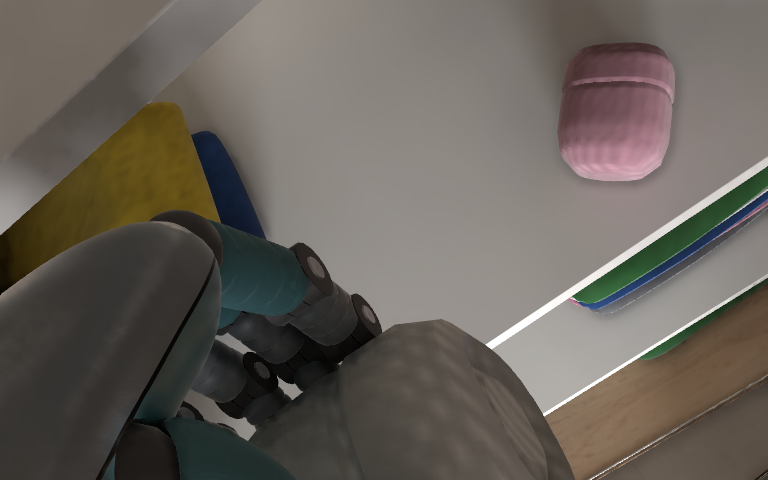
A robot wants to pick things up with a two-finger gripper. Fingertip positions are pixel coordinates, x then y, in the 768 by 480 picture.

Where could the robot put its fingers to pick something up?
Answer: [[551, 120], [690, 116]]

